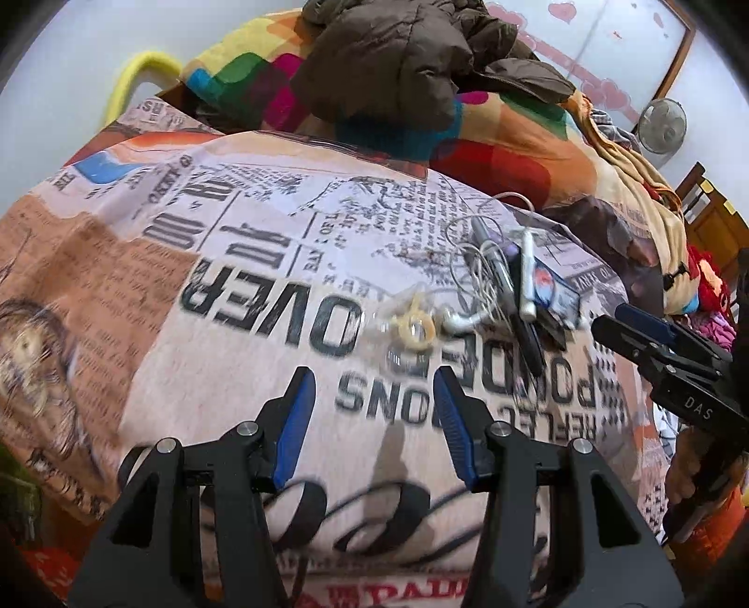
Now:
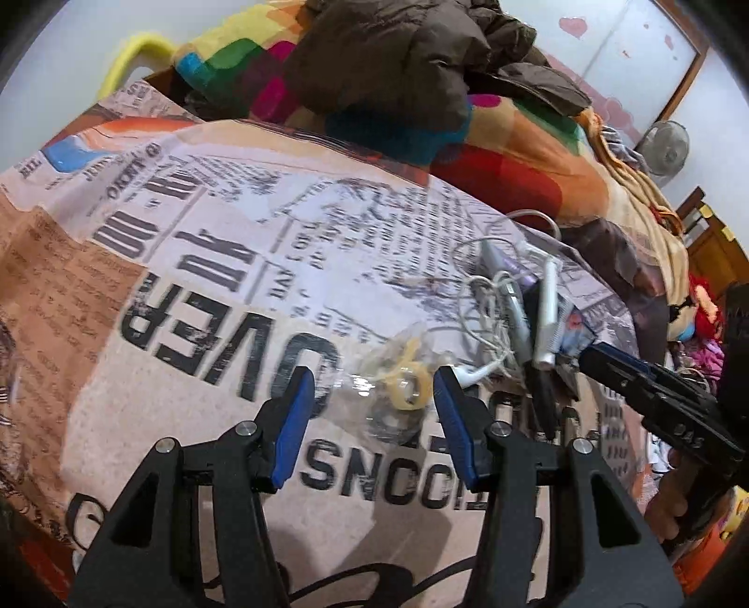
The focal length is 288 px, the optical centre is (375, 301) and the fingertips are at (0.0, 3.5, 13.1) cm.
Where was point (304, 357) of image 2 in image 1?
[334, 314]
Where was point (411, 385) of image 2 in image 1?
[419, 330]
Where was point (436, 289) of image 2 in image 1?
[436, 260]
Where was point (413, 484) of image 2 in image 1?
[425, 408]
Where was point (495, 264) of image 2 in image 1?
[483, 235]
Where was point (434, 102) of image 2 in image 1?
[426, 106]
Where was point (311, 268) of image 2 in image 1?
[335, 248]
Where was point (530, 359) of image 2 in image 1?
[516, 312]
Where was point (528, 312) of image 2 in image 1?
[513, 275]
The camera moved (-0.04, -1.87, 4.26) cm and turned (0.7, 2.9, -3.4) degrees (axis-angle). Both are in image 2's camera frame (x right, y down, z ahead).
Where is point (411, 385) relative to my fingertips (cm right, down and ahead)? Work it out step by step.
Match in image 1: (419, 330)
Lens distortion: small
With the camera's turn undone = (419, 330) rotated by (-0.7, -2.9, 3.4) degrees = (402, 335)
Shift in y = 335 - 385 = -50 px
Pixels from centre = 335 - 301 = 34 px
Depth = (focal length * move down - pixels from centre * move ahead) / shift = (288 * (-1.87) - 34 * 4.26) / (-50) = (-538.56 - 144.84) / (-50) = -683.4 / (-50) = 13.7 cm
Right of the camera = (x - centre x) * depth / focal length = (411 - 375) * 13.7 / 288 = 1.7 cm
Down from the camera = (y - centre y) * depth / focal length = (385 - 301) * 13.7 / 288 = 4.0 cm
Offset = (right, down, depth) - fingertips = (1.7, 4.0, 13.7) - (0.0, 3.5, 13.1) = (1.7, 0.5, 0.6) cm
If I closed now, would that point be between the fingertips? yes
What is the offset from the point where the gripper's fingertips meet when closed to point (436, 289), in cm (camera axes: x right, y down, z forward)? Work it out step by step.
Match in image 1: (436, 260)
Lens distortion: small
With the camera's turn undone = (436, 260) rotated by (-0.7, -2.9, 3.4) degrees = (423, 267)
Shift in y = 267 - 289 = -22 px
Pixels from centre = 267 - 301 = -34 px
Depth = (focal length * move down - pixels from centre * move ahead) / shift = (288 * (-1.87) - (-34) * 4.26) / (-22) = (-538.56 - (-144.84)) / (-22) = -393.72 / (-22) = 17.9 cm
Right of the camera = (x - centre x) * depth / focal length = (436 - 375) * 17.9 / 288 = 3.8 cm
Down from the camera = (y - centre y) * depth / focal length = (289 - 301) * 17.9 / 288 = -0.7 cm
Offset = (right, down, depth) - fingertips = (3.8, -0.7, 17.9) - (0.0, 3.5, 13.1) = (3.8, -4.2, 4.8) cm
If I closed now, would that point be between the fingertips? no
